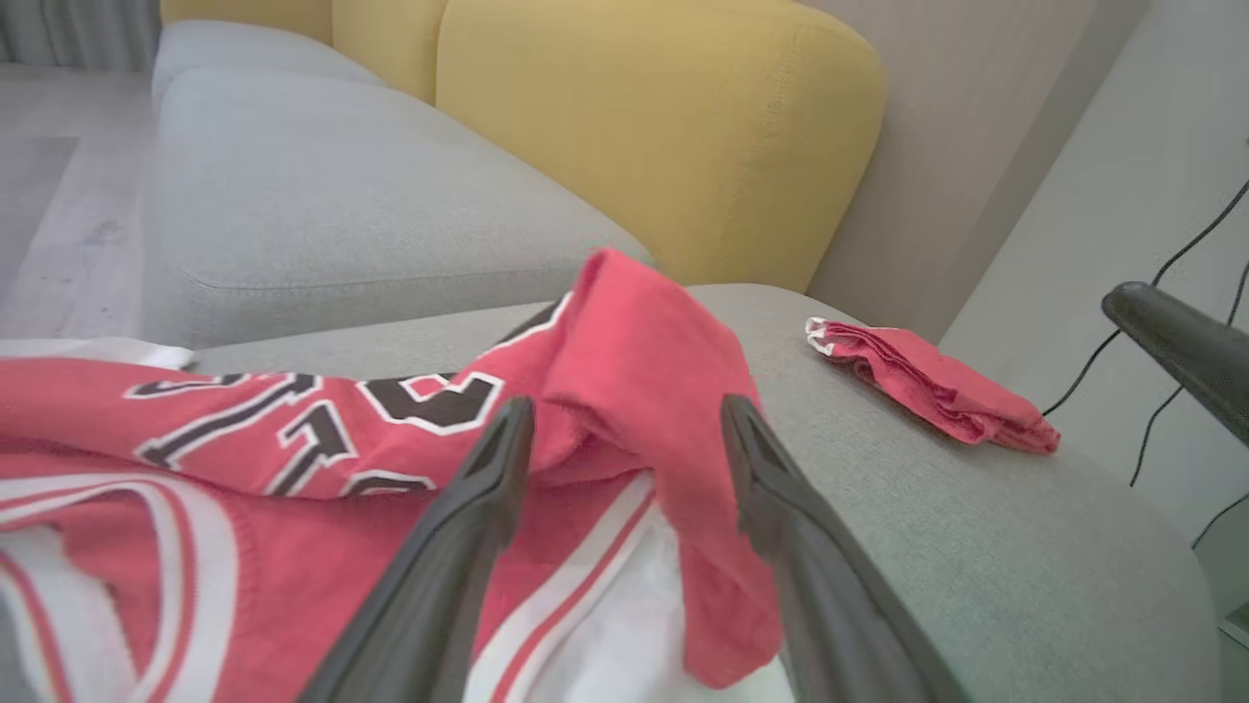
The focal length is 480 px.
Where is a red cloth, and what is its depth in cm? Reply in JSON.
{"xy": [925, 379], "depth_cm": 34.5}
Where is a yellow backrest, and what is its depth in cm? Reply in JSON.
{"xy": [691, 108], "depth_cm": 65.8}
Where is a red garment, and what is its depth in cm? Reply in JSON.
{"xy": [206, 569], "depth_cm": 13.9}
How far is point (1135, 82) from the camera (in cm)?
70.3
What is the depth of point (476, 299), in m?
0.505
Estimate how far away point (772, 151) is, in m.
0.618
